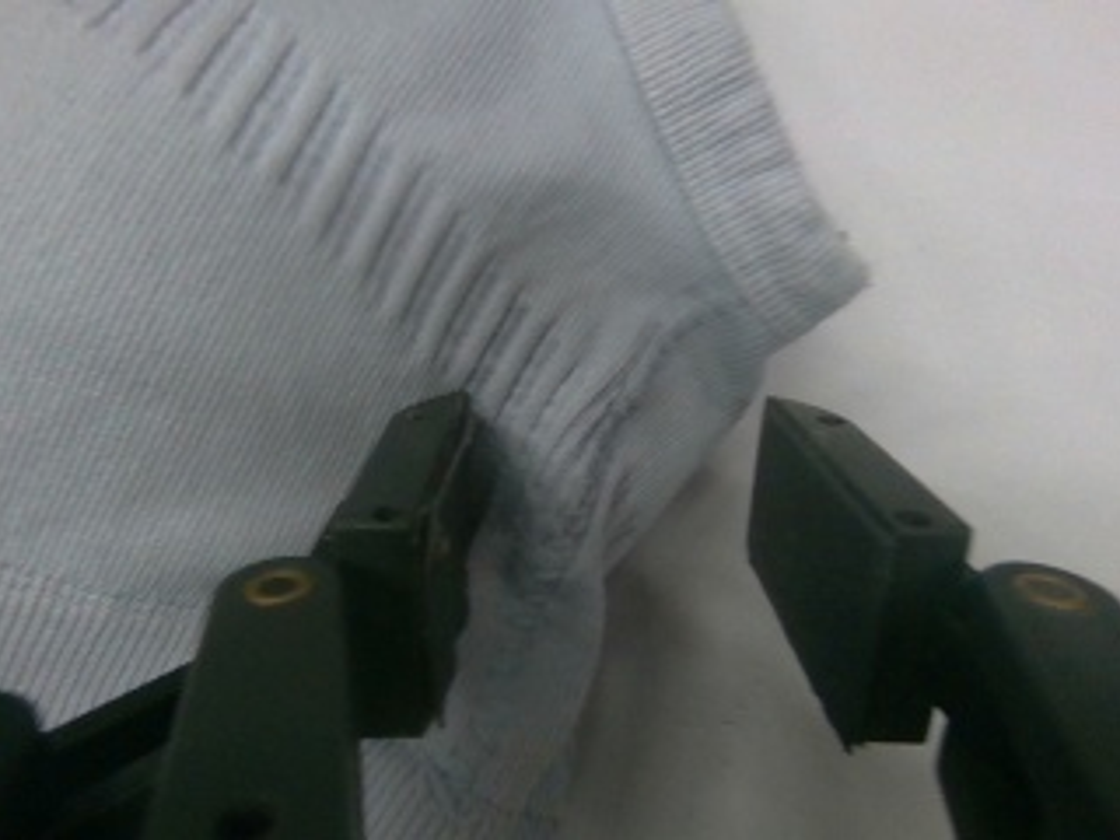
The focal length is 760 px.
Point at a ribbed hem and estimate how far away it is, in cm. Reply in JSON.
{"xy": [799, 274], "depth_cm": 9.6}
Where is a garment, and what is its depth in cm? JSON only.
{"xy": [197, 225], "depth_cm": 8.7}
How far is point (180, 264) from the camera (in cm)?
8.7
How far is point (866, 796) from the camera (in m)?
0.115
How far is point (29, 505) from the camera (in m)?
0.085
